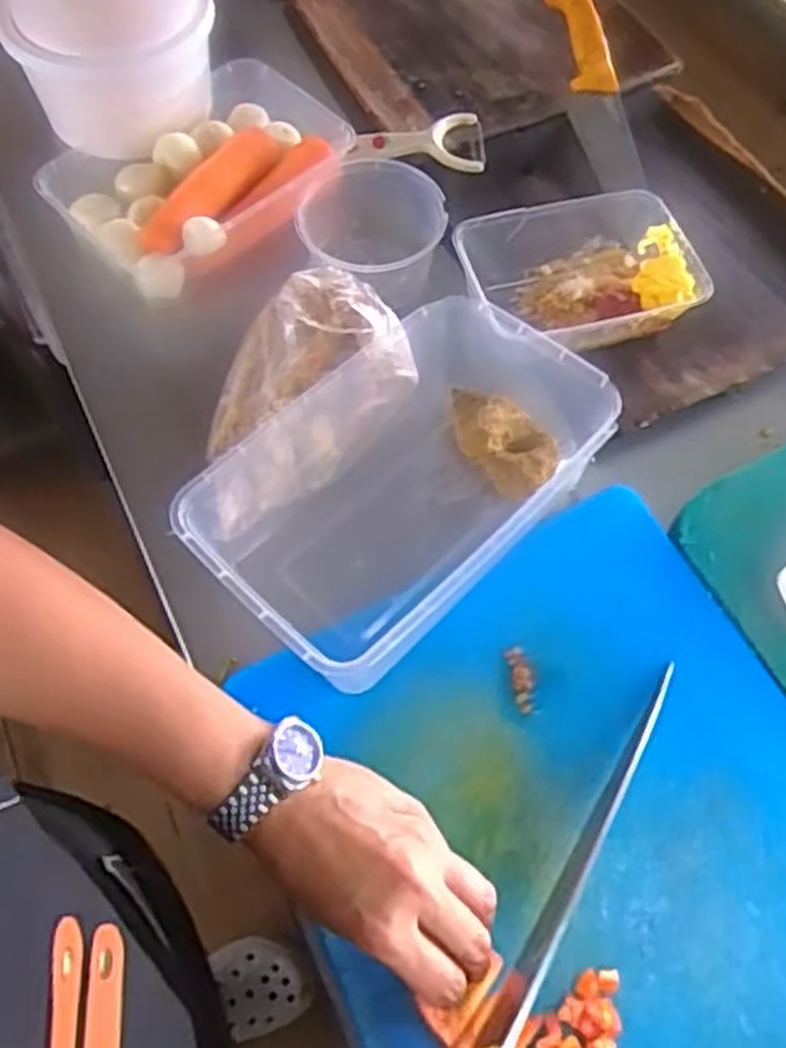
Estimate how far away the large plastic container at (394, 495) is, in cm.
55.8
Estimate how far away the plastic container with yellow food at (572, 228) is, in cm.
66.5
